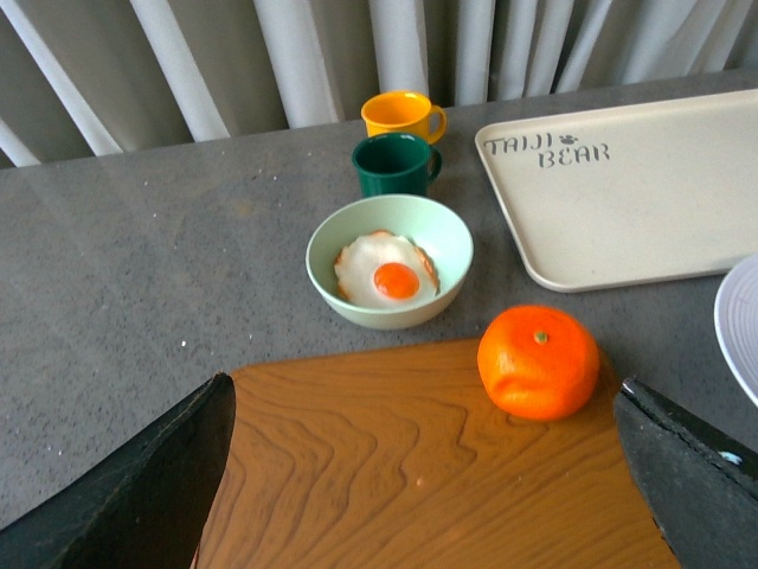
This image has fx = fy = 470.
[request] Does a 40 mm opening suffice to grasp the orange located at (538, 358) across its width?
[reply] no
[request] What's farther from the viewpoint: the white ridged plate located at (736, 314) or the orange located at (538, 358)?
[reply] the white ridged plate
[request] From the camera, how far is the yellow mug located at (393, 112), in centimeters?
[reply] 53.9 cm
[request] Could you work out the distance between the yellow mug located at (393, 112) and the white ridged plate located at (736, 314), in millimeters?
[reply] 385 mm
